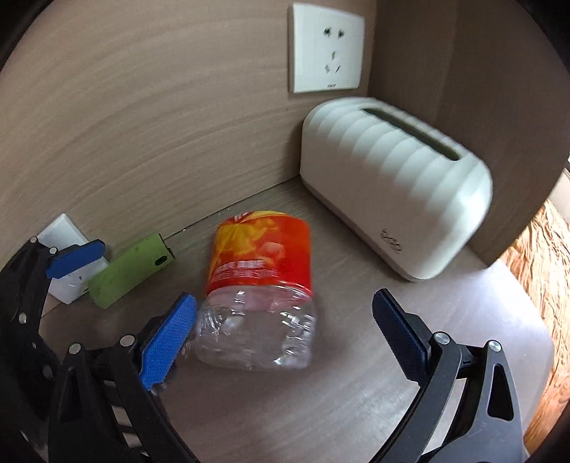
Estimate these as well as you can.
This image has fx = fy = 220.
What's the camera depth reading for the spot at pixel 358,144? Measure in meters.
I'd say 0.136 metres.
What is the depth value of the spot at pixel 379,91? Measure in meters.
Around 0.178 metres.
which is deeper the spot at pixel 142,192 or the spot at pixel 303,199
The spot at pixel 303,199 is further away.
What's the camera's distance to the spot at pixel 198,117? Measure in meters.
Roughly 0.127 metres from the viewpoint.
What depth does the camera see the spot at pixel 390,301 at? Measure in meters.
Maybe 0.092 metres.
